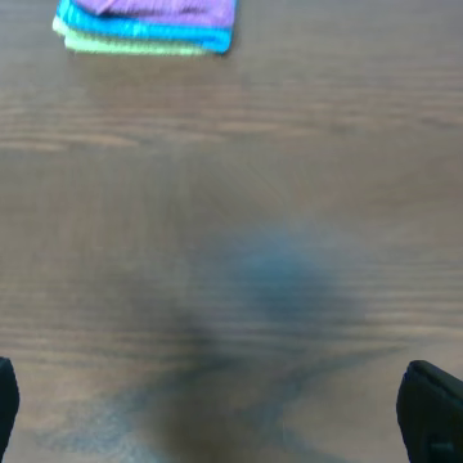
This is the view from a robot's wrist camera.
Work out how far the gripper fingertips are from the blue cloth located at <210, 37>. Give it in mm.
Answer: Estimated at 356mm.
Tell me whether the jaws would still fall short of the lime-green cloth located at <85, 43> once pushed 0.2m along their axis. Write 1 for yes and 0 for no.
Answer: 1
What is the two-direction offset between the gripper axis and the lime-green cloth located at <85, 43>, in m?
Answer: Move the gripper 0.11m to the left and 0.06m up.
